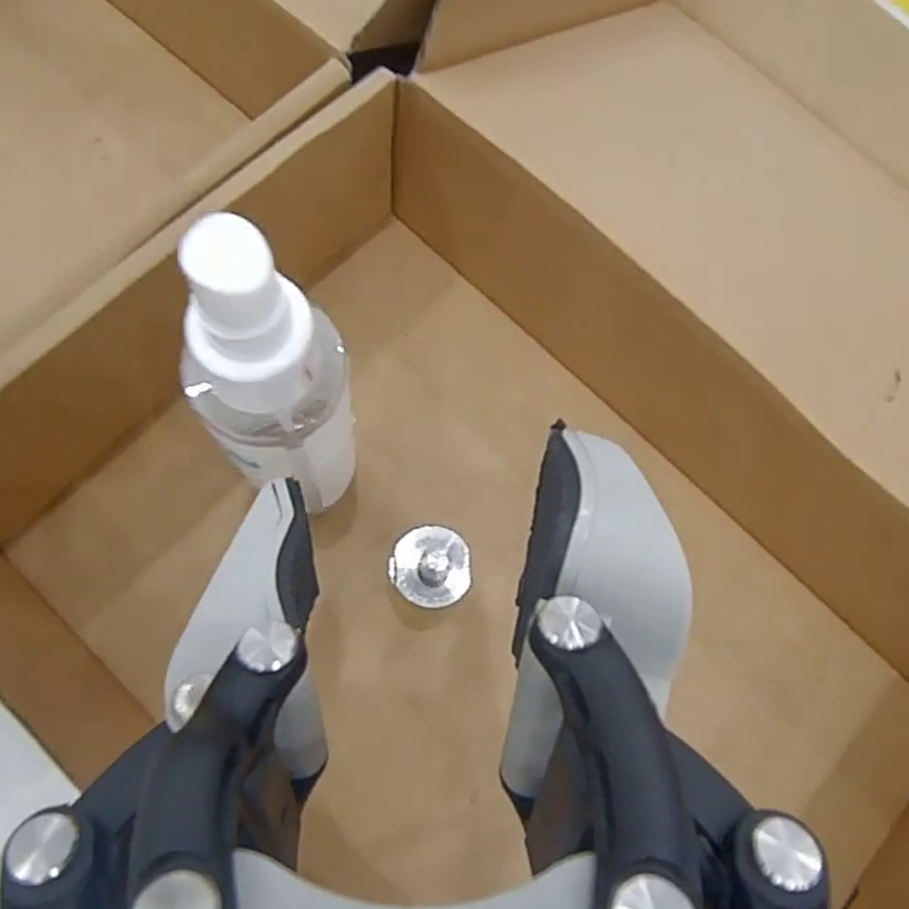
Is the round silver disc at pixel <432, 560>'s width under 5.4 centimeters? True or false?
True
